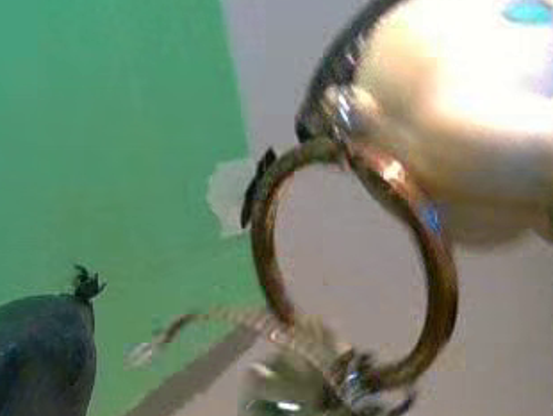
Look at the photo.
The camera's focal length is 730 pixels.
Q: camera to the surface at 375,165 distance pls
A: 8.6 cm
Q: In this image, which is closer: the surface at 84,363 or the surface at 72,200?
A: The surface at 84,363
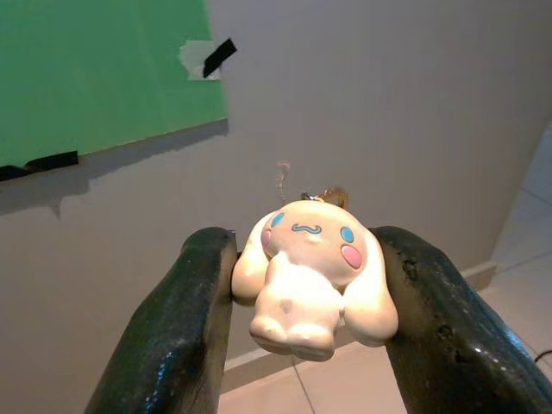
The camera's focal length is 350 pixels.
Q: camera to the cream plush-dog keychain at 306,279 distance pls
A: 7.6 cm
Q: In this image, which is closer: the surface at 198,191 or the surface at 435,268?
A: The surface at 435,268
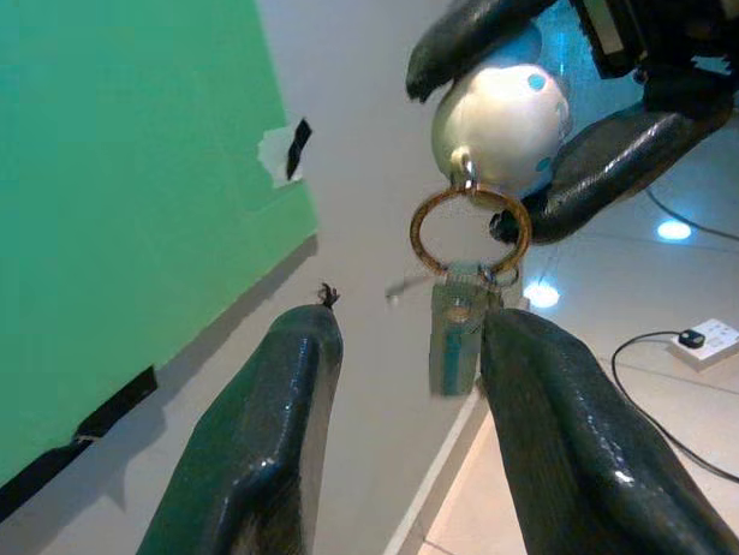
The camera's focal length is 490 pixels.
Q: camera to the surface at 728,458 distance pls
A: 82.9 cm
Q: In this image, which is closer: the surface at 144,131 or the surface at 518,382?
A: The surface at 518,382
